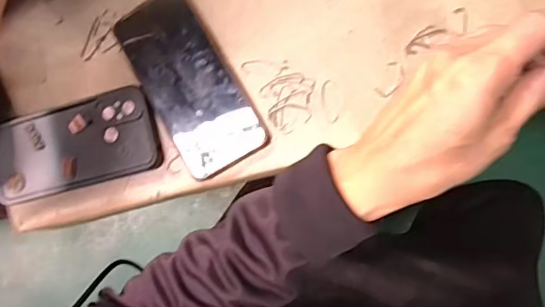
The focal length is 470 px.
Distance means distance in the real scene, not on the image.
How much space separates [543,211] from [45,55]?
68.5 centimetres

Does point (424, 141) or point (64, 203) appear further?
point (64, 203)

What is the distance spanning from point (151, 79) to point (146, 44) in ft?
0.105

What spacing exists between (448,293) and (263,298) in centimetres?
28.7

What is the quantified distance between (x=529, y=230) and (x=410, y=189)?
0.495 metres

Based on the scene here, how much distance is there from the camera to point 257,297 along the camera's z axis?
0.288 meters

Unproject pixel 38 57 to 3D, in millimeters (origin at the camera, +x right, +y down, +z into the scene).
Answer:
(-233, -95, 452)

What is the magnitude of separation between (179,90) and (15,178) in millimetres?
183

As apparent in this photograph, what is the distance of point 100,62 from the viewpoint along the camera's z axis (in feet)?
1.446

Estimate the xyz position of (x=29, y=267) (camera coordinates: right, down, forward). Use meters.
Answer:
(-0.690, 0.322, 1.278)

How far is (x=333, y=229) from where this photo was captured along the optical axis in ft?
0.885

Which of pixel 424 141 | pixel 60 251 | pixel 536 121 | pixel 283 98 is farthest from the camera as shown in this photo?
pixel 60 251

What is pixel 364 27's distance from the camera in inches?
16.29

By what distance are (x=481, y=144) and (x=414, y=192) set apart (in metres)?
0.040

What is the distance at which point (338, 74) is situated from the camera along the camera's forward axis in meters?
0.415

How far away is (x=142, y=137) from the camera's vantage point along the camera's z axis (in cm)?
42.5

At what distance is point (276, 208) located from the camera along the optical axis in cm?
27.8

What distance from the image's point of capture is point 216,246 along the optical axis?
0.292m

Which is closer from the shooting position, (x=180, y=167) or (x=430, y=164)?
(x=430, y=164)

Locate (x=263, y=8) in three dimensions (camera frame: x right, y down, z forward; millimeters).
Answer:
(-10, -130, 426)

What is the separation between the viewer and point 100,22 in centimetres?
44.1

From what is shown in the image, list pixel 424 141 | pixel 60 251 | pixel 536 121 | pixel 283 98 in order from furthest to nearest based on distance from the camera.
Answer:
pixel 60 251, pixel 536 121, pixel 283 98, pixel 424 141

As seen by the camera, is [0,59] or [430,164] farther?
[0,59]
